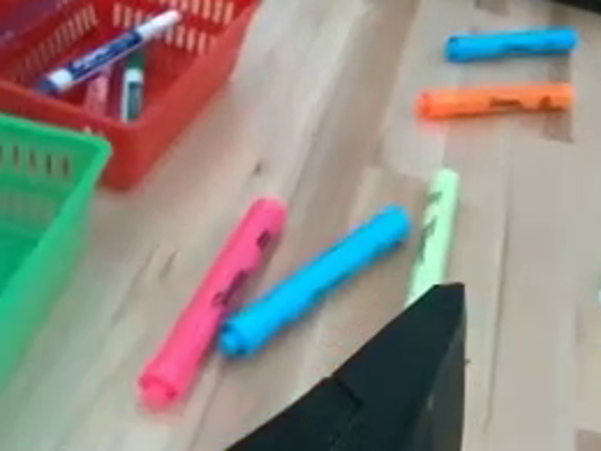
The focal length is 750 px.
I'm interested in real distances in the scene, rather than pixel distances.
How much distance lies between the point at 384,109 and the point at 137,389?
0.25 metres

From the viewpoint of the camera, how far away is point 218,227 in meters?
0.41

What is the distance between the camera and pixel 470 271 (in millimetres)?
404

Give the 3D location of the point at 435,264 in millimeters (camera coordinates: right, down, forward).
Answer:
(70, 21, 385)

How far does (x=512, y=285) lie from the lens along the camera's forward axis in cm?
40.0

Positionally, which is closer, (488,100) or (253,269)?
(253,269)

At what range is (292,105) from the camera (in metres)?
0.49

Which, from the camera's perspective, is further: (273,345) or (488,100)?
(488,100)

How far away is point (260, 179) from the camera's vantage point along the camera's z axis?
0.44 m

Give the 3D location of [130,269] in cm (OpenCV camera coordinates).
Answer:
(-7.7, 2.0, 38.5)

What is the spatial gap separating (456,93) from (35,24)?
253 millimetres

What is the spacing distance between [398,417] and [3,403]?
0.30m

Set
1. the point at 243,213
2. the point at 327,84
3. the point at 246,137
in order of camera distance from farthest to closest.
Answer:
the point at 327,84, the point at 246,137, the point at 243,213

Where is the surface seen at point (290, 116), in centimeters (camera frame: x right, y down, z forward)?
(-0.5, -6.8, 48.2)

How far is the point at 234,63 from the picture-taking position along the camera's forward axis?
0.50m

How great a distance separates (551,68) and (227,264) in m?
0.33

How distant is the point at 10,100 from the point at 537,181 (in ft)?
0.97

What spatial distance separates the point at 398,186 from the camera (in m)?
0.45

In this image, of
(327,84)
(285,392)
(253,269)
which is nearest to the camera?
(285,392)

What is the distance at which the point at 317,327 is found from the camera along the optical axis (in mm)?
369

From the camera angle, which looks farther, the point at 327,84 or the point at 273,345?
the point at 327,84

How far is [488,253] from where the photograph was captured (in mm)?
415

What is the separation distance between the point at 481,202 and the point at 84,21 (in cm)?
26.9
